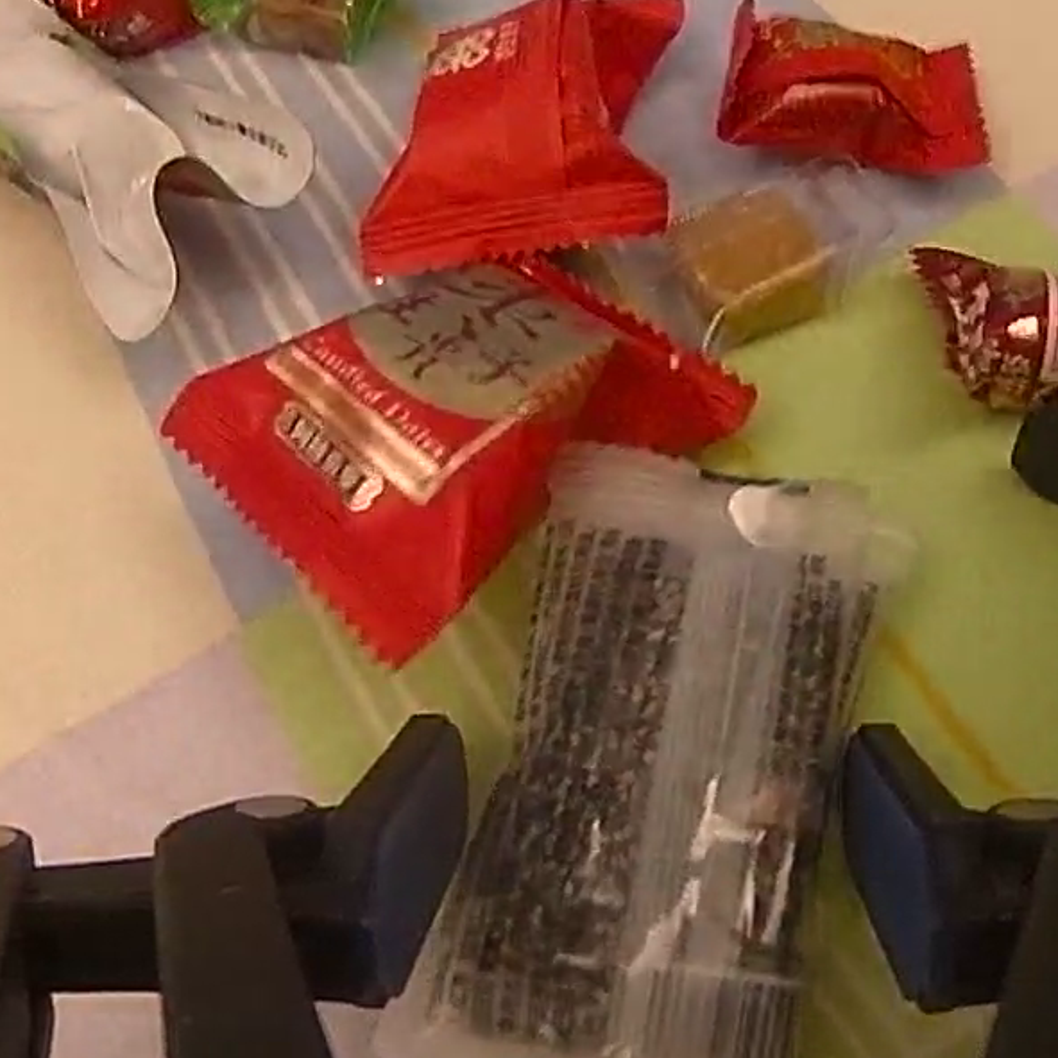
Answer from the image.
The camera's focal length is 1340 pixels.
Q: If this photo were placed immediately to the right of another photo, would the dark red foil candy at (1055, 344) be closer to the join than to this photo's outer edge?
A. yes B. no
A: B. no
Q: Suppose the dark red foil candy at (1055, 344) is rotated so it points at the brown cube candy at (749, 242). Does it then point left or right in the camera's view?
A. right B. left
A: B. left
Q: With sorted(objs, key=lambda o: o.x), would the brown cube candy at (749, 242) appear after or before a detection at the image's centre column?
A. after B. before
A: A. after
